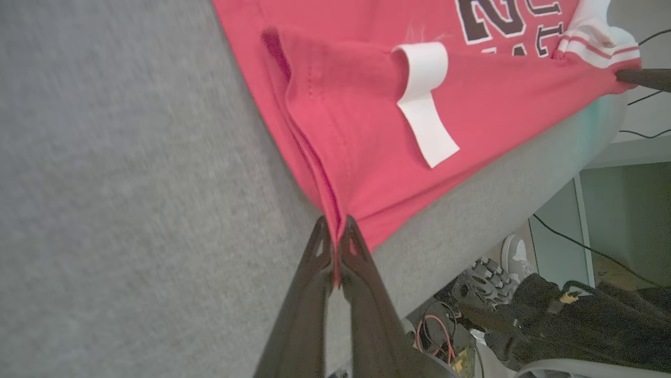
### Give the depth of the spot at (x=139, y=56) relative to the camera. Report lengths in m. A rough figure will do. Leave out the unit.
0.08

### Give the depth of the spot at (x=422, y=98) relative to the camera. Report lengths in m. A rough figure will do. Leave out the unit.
0.14

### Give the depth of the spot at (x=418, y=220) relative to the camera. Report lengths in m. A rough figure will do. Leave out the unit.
0.16

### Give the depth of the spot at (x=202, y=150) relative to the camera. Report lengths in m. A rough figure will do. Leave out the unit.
0.10

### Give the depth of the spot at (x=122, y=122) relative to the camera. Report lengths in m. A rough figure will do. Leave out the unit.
0.08

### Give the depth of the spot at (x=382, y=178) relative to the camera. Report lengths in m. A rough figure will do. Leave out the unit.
0.13

